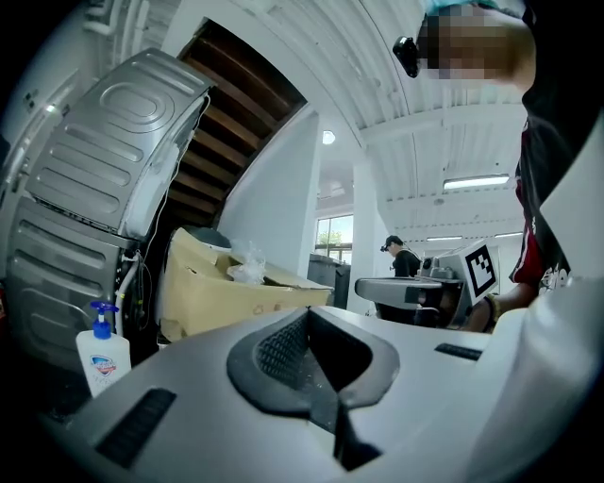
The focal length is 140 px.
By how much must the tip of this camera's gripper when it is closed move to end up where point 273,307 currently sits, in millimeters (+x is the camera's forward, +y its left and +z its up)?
(277, 96, -145)

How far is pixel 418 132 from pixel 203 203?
3146 millimetres

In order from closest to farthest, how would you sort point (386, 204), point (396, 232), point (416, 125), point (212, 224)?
point (416, 125), point (212, 224), point (386, 204), point (396, 232)

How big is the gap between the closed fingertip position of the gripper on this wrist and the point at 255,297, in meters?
0.290

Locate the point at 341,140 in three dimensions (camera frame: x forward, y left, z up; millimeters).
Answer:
(1473, -452, 1190)

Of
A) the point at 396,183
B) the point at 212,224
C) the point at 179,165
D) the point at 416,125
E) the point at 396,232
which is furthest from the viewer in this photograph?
the point at 396,232

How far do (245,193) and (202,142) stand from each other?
791mm

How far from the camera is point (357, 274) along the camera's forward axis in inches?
57.39

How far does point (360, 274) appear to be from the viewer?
143.5cm

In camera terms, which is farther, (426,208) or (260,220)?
(426,208)

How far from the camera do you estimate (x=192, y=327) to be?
24.1 centimetres

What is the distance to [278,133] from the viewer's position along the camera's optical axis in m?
1.627

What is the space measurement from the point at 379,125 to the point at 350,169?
48.02 inches

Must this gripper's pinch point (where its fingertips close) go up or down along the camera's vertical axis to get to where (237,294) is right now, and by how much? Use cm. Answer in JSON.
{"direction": "down", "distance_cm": 8.2}

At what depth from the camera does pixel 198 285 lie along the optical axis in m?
0.258

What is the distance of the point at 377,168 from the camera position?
6.815 feet

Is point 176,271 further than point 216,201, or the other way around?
point 216,201

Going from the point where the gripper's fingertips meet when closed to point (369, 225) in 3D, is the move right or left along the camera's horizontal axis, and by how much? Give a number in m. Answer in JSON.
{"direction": "right", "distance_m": 0.736}

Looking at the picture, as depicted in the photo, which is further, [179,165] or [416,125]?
[179,165]

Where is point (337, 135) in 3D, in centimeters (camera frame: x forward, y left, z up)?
(141.7, -39.5, 121.1)

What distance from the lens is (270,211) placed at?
1.198 m

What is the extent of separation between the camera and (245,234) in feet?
4.562

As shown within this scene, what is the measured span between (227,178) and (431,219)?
16.979 feet

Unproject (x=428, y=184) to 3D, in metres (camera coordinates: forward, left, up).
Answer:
(2.168, -2.477, 1.086)

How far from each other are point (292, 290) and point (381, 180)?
2.821 m

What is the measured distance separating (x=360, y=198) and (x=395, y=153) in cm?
106.2

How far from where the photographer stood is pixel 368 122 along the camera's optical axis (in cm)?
140.5
